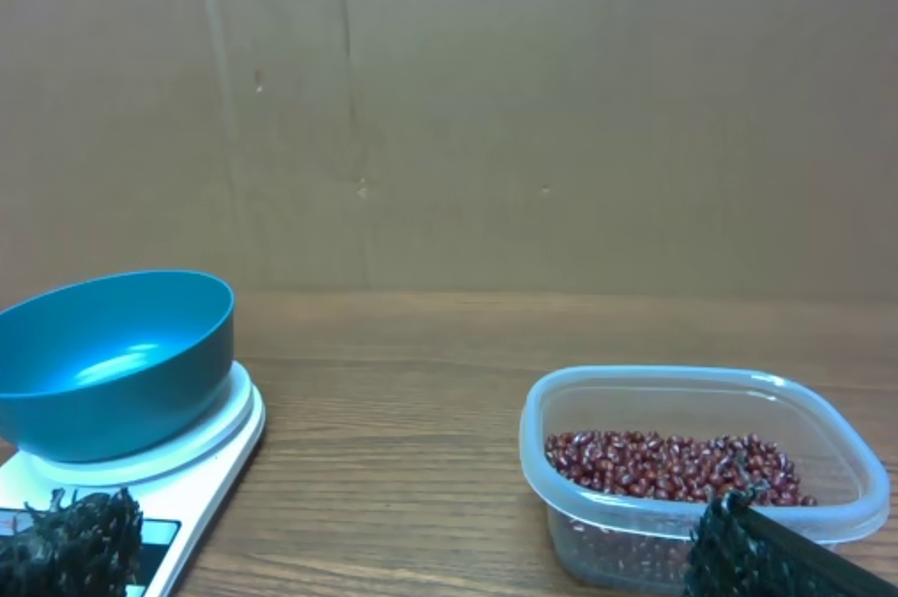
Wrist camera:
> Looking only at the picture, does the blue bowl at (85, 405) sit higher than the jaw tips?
yes
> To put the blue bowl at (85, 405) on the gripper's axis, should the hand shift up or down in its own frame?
down
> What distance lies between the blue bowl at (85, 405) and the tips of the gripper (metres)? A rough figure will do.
0.27
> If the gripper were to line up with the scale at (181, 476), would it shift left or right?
left
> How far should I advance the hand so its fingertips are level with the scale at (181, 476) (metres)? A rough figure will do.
0.20
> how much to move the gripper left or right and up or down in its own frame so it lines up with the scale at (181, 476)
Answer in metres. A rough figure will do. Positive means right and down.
-0.15, 0.16
